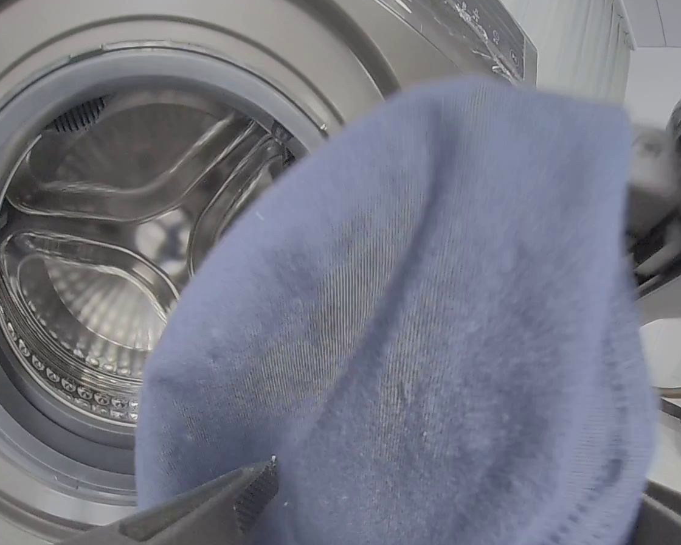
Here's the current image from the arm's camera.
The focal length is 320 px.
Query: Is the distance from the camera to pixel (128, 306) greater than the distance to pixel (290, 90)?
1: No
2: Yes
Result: 2
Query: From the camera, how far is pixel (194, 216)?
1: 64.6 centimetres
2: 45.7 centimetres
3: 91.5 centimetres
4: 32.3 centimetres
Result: 2
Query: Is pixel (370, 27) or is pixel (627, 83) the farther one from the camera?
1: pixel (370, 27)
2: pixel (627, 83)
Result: 2
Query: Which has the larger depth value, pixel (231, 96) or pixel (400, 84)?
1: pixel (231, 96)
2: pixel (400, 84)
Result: 2
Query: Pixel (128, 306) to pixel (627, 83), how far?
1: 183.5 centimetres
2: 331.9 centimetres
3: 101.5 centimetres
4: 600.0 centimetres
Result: 2
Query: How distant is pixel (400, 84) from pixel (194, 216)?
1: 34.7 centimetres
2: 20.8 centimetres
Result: 1
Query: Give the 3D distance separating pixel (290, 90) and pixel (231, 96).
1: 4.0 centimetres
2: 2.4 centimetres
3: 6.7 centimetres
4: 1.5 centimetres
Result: 1
